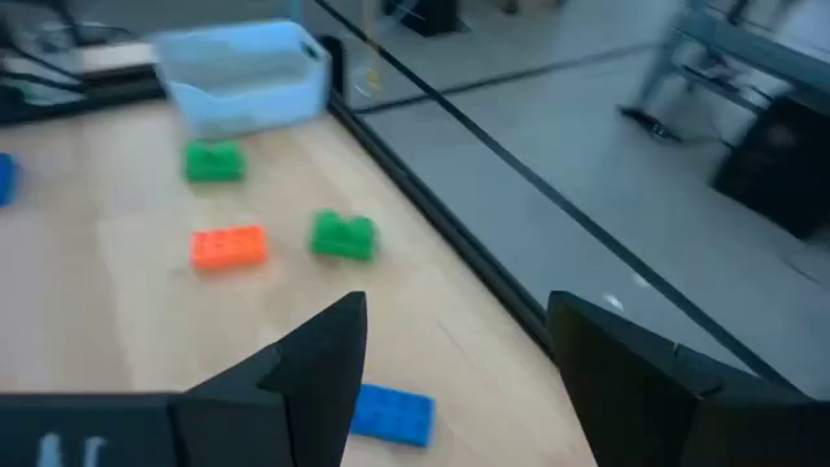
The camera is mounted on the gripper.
The Euclidean distance from the gripper fingertips to the green block at x=344, y=235 is 307 mm.
The Euclidean distance from the gripper fingertips to the orange block at x=231, y=247 is 331 mm.
The Euclidean distance from the gripper fingertips to the blue studded plastic brick at x=393, y=413 is 223 mm.
